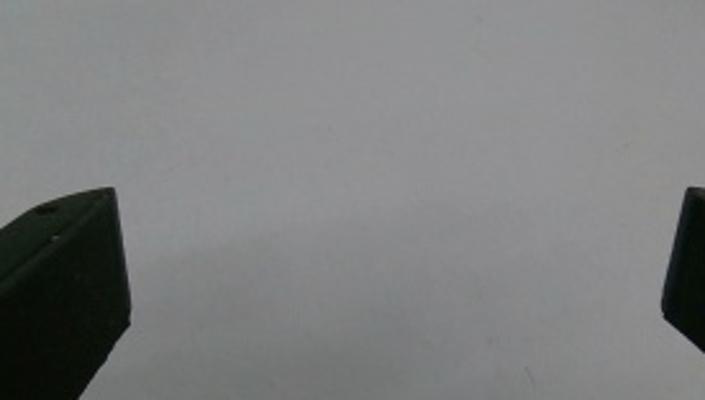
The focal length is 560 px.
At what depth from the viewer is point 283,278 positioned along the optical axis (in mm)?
152

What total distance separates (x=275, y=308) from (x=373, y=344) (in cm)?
2.7

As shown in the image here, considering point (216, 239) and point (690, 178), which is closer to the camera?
point (216, 239)

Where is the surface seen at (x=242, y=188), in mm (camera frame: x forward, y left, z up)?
(167, 33, 3)

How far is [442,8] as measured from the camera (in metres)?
0.23

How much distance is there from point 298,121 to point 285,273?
5.5 cm

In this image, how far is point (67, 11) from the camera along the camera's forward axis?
0.20 meters

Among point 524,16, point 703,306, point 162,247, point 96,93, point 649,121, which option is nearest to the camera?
point 703,306

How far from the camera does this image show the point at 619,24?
0.24 m

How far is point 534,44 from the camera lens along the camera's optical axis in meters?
0.22

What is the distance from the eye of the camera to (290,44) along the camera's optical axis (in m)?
0.20

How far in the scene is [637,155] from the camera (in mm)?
194

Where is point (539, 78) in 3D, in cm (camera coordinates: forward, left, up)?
(21.1, -7.1, 4.6)

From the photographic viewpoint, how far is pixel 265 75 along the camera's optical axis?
0.19 m

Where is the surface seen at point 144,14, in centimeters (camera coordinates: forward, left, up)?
(20.4, 7.6, 6.8)

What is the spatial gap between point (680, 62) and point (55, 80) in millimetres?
238

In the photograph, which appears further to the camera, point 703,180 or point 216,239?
point 703,180

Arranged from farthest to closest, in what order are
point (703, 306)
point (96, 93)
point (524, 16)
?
1. point (524, 16)
2. point (96, 93)
3. point (703, 306)

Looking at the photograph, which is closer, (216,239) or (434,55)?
(216,239)

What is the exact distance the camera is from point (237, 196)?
16.5 centimetres

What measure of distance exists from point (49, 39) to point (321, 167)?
106 mm

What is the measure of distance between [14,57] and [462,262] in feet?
0.53

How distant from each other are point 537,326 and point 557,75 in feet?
0.35
